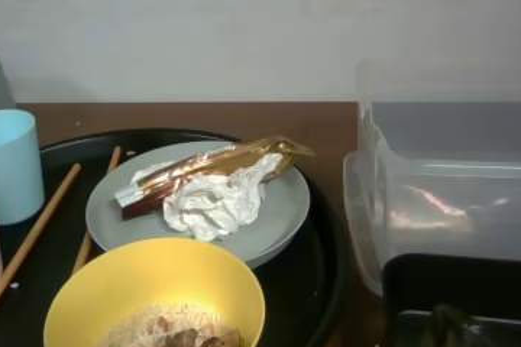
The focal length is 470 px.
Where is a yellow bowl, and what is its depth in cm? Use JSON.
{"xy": [170, 271], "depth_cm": 30.7}
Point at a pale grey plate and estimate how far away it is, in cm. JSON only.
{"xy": [256, 242], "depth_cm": 37.0}
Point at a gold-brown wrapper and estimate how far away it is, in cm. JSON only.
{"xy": [138, 198], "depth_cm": 39.5}
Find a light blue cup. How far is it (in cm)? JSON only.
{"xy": [9, 143], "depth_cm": 37.9}
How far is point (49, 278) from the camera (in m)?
0.355
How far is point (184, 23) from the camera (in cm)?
60.1
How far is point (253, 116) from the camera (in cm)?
59.1
